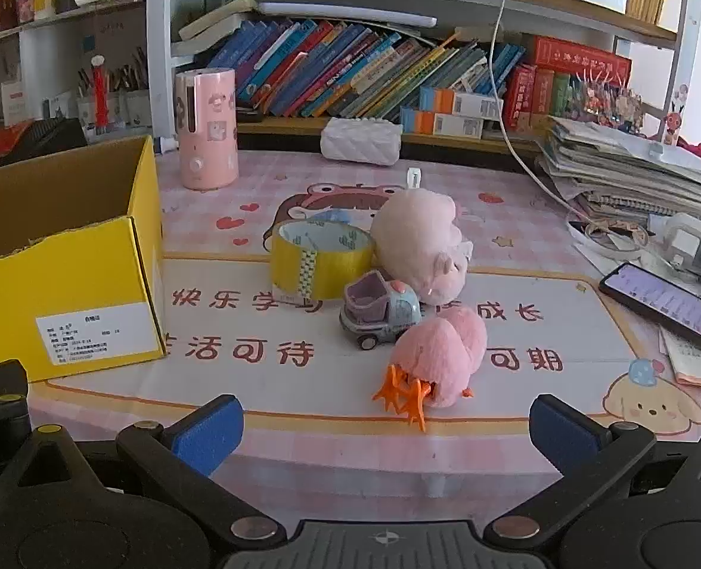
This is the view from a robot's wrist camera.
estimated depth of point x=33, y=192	0.386 meters.
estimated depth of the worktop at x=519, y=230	0.529 meters.
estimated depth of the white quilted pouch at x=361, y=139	0.661 meters.
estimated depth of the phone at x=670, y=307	0.367 meters.
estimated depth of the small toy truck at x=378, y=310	0.325 meters.
